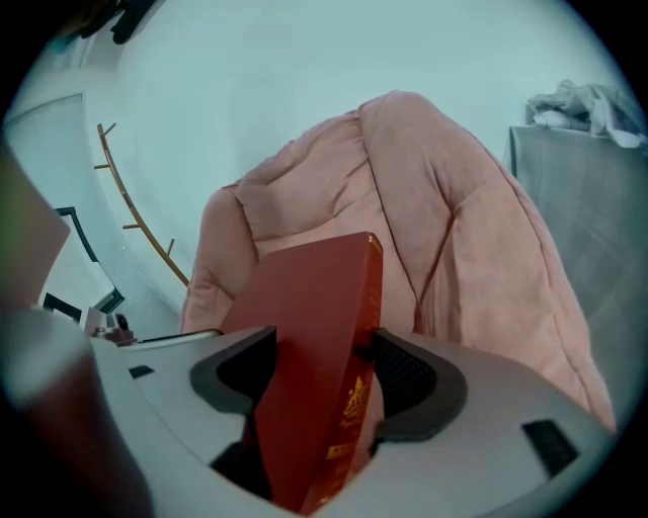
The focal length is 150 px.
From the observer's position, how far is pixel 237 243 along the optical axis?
37.1cm

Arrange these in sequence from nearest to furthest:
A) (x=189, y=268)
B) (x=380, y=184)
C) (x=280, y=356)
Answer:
(x=280, y=356)
(x=380, y=184)
(x=189, y=268)

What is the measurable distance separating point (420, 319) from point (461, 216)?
0.582 ft

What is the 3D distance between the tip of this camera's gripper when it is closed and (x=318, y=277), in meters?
0.036

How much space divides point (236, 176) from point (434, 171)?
21.59 inches

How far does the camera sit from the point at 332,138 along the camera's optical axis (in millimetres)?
271

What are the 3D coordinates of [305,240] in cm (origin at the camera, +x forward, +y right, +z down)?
(36.1, -4.8, -3.3)

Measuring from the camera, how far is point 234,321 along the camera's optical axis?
0.127m

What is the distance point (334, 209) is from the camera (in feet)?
1.062

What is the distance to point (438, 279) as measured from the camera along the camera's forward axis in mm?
166

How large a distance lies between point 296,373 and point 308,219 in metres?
0.306

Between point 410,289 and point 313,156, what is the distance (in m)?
0.321

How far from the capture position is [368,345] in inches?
3.30

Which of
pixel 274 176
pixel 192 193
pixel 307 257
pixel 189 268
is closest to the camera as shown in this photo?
pixel 307 257

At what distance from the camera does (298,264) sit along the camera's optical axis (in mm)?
133

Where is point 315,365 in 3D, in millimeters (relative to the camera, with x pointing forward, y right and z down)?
(75, -6, 63)

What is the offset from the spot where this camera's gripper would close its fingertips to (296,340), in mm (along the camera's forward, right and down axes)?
(-13, -13, 5)

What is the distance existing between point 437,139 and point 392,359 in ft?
0.820

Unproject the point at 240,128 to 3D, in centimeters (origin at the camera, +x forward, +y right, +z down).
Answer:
(35.2, -25.9, -38.3)

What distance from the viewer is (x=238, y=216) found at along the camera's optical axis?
1.281 feet

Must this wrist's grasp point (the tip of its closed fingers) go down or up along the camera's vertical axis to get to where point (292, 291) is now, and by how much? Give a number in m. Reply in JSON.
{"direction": "up", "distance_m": 0.023}

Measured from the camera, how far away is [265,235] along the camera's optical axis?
0.375m

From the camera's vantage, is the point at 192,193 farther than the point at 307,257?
Yes

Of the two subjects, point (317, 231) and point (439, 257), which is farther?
point (317, 231)

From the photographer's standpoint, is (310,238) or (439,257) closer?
(439,257)

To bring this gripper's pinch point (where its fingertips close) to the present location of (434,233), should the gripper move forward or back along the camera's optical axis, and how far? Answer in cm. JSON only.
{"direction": "forward", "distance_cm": 7.8}

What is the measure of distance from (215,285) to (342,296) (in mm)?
363
